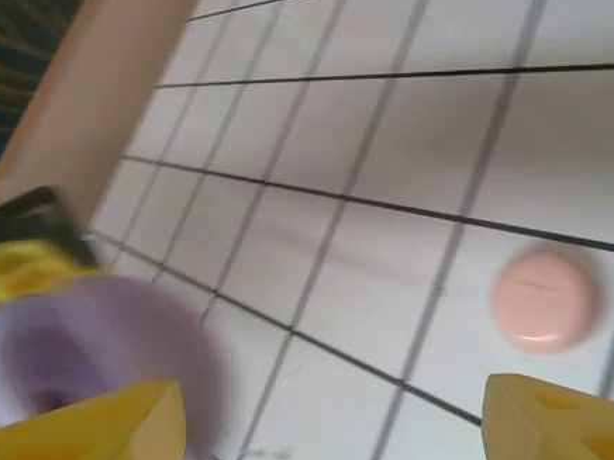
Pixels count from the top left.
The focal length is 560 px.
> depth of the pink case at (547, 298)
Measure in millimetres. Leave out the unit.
254
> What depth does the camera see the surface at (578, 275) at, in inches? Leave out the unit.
9.9
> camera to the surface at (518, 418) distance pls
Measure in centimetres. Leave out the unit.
7.8
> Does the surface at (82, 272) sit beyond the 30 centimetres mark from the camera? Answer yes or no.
No.
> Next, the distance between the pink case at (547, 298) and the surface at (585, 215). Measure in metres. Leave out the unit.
0.052
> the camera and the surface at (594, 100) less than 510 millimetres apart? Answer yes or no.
Yes.
